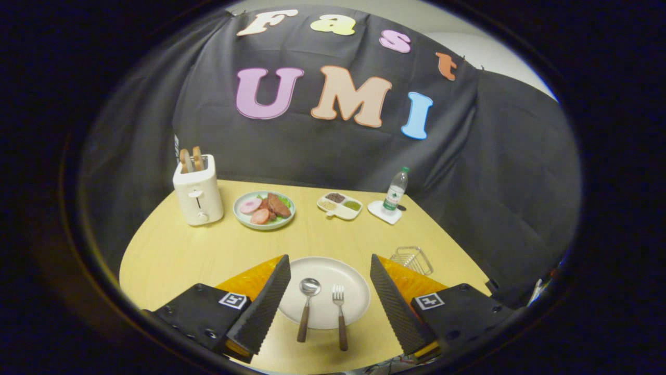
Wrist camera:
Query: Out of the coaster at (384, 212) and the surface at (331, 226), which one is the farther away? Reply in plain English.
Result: When the coaster at (384, 212) and the surface at (331, 226) are compared by camera distance, the farther is the coaster at (384, 212).
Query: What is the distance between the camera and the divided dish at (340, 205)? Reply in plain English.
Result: From the viewpoint of this photo, the divided dish at (340, 205) is 64.9 cm away.
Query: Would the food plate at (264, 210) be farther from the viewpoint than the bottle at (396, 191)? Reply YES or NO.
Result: NO
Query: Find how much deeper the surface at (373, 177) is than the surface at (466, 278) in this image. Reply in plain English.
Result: From the viewpoint, the surface at (373, 177) is farther than the surface at (466, 278) by approximately 58.9 cm.
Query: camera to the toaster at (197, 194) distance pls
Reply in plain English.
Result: The z-distance from the camera to the toaster at (197, 194) is 32.5 cm.
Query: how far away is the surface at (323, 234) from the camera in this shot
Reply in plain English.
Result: The surface at (323, 234) has a depth from the camera of 49.0 cm.
